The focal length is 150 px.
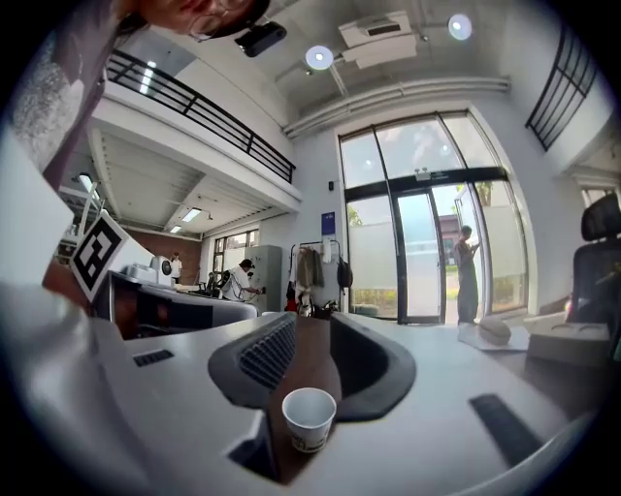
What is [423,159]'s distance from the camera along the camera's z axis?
225.7cm

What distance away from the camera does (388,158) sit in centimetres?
265.2

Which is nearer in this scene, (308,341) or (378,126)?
(308,341)

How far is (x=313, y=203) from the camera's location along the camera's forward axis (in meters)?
3.097

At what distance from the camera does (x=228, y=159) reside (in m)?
1.838

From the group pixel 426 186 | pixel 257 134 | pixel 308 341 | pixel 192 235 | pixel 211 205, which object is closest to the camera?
pixel 308 341

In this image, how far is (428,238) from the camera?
2141 millimetres

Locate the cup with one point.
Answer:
(309,417)

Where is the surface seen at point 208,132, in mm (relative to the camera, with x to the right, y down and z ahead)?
(-1437, -1522, 1472)

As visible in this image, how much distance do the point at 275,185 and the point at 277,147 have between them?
1.390 m

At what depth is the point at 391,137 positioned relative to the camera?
265.9cm

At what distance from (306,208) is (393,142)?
2485 mm

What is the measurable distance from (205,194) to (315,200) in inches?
97.99

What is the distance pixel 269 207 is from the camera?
3.721 meters

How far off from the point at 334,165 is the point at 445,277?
3.074 meters

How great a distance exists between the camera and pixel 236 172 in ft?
6.458

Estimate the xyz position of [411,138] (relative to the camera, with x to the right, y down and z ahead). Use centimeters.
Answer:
(215.7, -226.6, 240.2)

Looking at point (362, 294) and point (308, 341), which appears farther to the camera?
point (362, 294)
